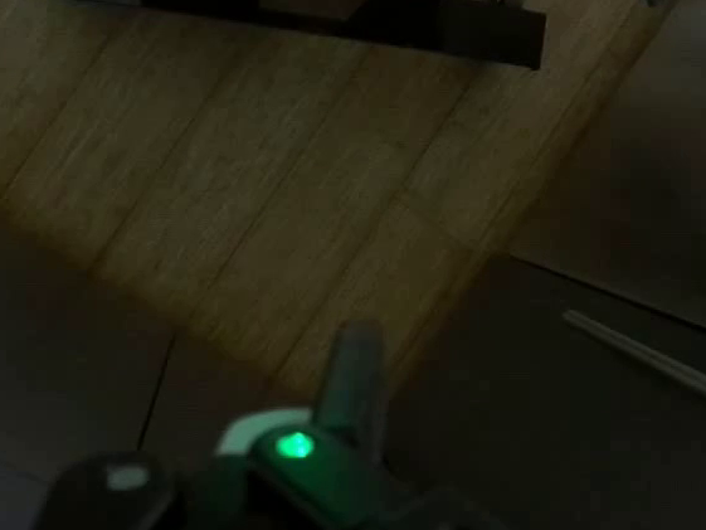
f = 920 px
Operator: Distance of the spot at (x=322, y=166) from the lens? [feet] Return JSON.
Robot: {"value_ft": 4}
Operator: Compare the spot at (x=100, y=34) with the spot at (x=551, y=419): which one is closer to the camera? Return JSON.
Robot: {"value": "spot at (x=551, y=419)"}
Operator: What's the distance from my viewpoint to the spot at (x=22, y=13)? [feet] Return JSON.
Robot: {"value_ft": 4}
